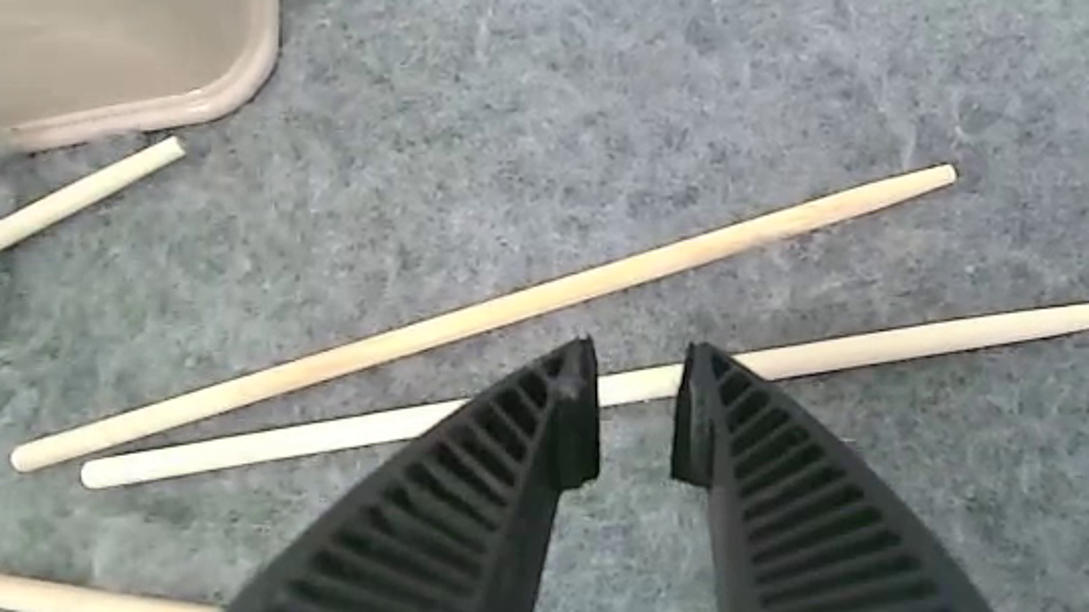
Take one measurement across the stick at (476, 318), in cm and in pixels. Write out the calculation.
True span ≈ 19.3 cm
Opposite edges: (12, 462), (954, 172)
Apparent span = √((954 − 12)² + (462 − 172)²) = 986 px
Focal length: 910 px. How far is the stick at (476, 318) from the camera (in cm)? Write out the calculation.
Distance = focal length × true span / apparent span = 910 × 19.3 / 986 = 17.8 cm
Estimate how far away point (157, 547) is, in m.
0.169
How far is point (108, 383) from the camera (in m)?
0.184
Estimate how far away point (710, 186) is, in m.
0.190
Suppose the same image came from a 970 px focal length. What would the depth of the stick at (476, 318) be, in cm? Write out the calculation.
Distance = focal length × true span / apparent span = 970 × 19.3 / 986 = 19.0 cm
